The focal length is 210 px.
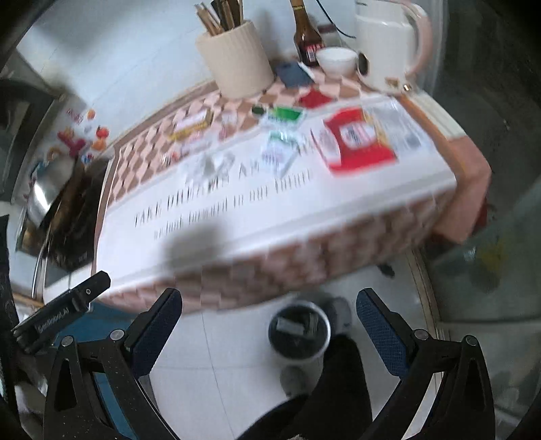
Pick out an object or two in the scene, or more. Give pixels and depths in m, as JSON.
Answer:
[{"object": "table", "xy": [237, 217], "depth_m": 0.337}, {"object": "bin", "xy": [299, 335], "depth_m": 0.835}, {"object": "red packet", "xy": [355, 140], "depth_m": 0.318}]

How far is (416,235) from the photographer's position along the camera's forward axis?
37.9cm

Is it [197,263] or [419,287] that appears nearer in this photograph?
[197,263]

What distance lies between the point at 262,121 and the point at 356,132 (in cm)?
19.9

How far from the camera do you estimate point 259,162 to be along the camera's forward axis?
364 mm

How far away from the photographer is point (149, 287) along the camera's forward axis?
1.177ft

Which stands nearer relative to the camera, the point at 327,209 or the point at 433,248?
the point at 327,209

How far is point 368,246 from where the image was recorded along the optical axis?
0.36 meters

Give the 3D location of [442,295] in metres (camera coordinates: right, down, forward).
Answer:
(0.814, 0.311, 0.702)

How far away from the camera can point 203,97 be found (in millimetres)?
544

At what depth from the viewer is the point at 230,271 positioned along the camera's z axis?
1.121ft

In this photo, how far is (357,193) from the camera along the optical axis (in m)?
0.29

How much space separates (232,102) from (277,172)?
0.30 metres

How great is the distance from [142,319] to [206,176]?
14.26 inches

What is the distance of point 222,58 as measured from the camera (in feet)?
1.14

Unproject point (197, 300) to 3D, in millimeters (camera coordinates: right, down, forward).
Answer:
(-172, 167, 458)

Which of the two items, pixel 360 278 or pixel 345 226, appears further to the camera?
pixel 360 278

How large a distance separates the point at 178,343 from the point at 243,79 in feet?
4.57
